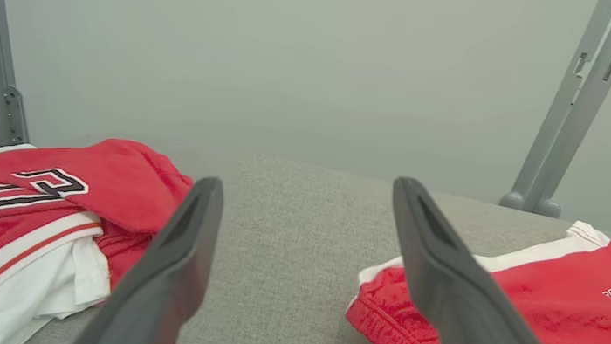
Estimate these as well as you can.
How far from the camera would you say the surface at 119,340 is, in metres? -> 0.063 m
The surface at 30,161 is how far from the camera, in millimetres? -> 302 mm
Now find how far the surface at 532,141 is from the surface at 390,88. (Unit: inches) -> 10.4 in
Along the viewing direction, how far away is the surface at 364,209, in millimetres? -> 403 mm
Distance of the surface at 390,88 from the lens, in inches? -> 28.8 in
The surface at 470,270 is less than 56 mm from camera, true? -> Nope
